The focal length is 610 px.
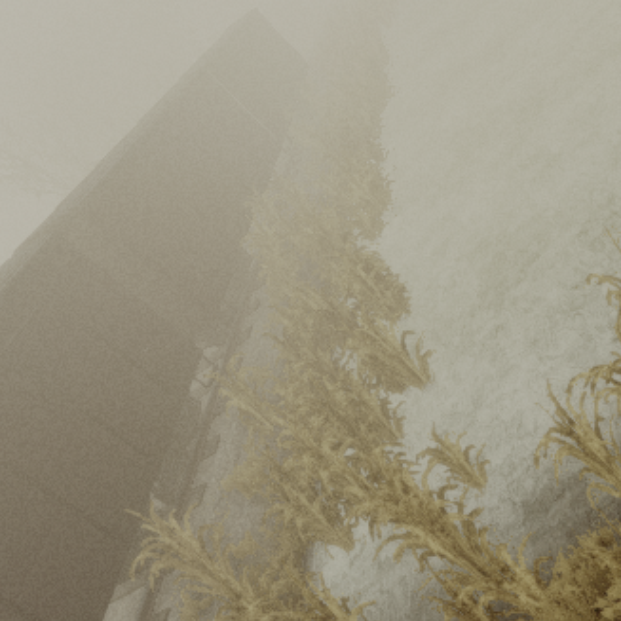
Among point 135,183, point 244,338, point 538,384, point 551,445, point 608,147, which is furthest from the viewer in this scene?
point 244,338

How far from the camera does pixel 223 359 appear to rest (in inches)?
548

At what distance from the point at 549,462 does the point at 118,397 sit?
21.6 feet

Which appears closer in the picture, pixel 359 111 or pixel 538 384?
pixel 538 384

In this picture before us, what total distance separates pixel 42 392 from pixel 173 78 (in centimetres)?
3232

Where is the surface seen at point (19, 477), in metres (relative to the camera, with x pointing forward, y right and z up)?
(8.59, -3.87, -2.10)

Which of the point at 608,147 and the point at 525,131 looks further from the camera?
the point at 525,131

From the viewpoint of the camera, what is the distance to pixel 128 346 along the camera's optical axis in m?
11.0

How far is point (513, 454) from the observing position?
8012 millimetres

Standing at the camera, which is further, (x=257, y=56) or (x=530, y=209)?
(x=257, y=56)

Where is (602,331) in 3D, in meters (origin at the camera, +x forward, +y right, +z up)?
(8.16, 3.81, -0.18)

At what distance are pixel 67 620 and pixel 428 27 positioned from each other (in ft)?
79.5

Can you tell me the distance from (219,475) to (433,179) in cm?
865

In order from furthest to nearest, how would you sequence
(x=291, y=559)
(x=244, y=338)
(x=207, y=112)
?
(x=207, y=112) > (x=244, y=338) > (x=291, y=559)

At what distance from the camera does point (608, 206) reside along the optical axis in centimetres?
972

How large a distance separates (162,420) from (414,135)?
38.1 feet

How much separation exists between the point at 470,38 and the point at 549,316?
47.8 ft

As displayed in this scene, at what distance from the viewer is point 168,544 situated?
28.8 feet

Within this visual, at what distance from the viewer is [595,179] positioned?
10.4 m

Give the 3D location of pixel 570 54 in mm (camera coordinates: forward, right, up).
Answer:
(14057, 6386, 6343)

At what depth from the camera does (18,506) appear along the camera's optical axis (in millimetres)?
8422
